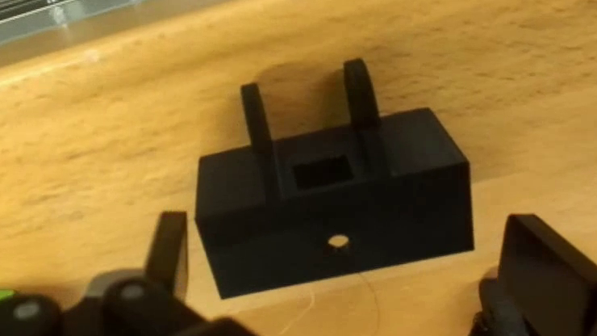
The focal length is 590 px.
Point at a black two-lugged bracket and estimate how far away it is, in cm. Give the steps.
Location: (334, 204)
Opposite edges: (196, 198), (457, 146)
Size in pixels = sqrt((457 - 196)^2 + (198 - 146)^2) = 266 px
Actual size ≈ 7.2 cm
Distance from the camera = focal length * actual size / size in pixels = 590 * 7.2 / 266 = 16.0 cm
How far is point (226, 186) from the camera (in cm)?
16.8
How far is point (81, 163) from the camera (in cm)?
19.6
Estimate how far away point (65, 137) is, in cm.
19.1
